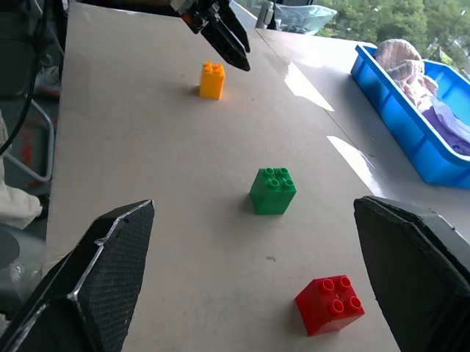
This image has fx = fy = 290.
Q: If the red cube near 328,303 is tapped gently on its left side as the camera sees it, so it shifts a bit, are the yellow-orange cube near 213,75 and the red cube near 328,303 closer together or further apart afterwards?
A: Further apart
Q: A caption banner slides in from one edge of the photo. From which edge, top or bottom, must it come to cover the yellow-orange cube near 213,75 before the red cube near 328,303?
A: Top
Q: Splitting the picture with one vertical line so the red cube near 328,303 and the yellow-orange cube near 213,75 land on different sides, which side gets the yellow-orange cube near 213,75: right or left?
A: Left
